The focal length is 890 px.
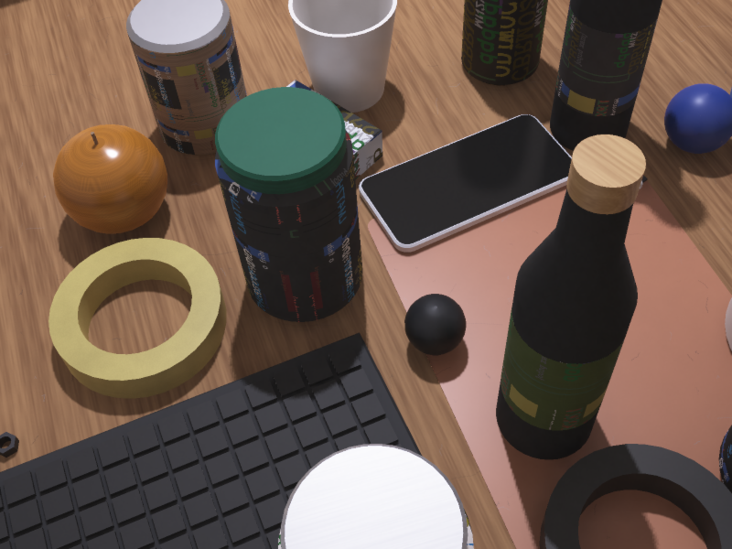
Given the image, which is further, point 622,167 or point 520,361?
point 520,361

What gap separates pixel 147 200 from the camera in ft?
2.05

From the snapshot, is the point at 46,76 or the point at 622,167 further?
the point at 46,76

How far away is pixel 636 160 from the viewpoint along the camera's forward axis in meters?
0.37

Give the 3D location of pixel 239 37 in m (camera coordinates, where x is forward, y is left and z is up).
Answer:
(0.786, 0.112, 0.209)

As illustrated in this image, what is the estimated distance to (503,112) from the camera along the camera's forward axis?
71.7cm

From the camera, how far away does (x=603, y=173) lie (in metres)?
0.37

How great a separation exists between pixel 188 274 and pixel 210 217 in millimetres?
74

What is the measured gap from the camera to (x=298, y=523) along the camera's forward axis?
370 mm

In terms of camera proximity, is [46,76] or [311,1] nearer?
[311,1]

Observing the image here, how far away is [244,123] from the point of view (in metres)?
0.52

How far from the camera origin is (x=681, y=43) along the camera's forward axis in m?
0.76

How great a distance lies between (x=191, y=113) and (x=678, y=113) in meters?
0.36

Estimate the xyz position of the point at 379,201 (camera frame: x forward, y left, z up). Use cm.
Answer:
(65.6, -1.0, 5.3)

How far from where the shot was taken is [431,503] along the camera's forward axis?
1.224 ft

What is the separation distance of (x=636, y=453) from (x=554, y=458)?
0.05 m

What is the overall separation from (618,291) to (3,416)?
39.5cm
